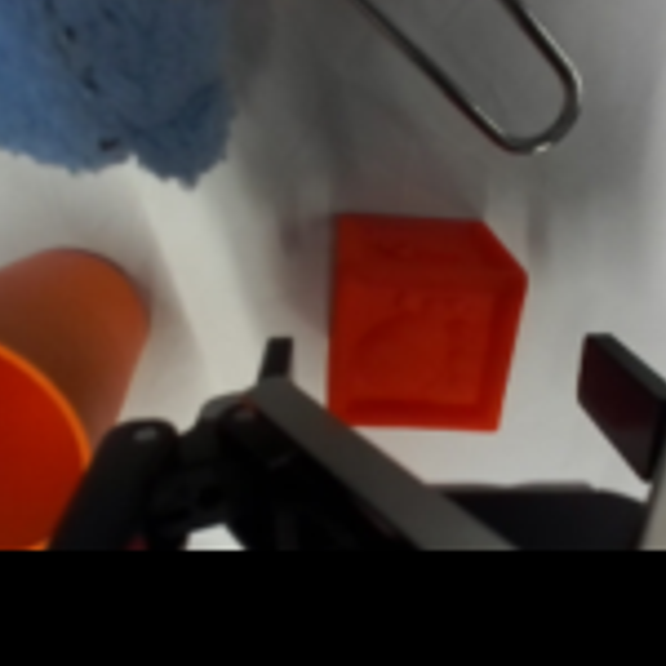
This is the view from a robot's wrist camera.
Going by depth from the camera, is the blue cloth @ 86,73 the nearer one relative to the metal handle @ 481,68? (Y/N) Y.
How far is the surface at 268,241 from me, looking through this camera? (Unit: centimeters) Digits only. 19.4
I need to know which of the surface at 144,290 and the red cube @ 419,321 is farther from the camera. surface at 144,290
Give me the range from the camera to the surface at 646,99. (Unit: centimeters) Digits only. 17.0
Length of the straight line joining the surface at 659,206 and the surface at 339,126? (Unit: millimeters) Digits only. 116
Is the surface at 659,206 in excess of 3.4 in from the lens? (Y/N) Y.
